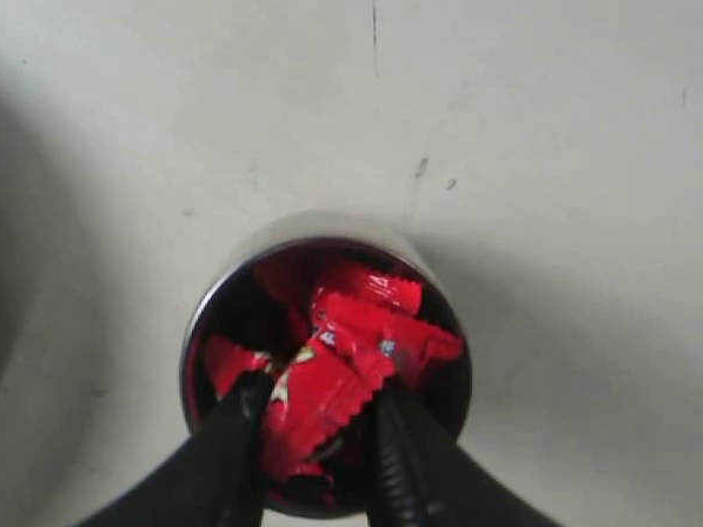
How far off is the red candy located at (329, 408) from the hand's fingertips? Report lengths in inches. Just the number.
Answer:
0.7
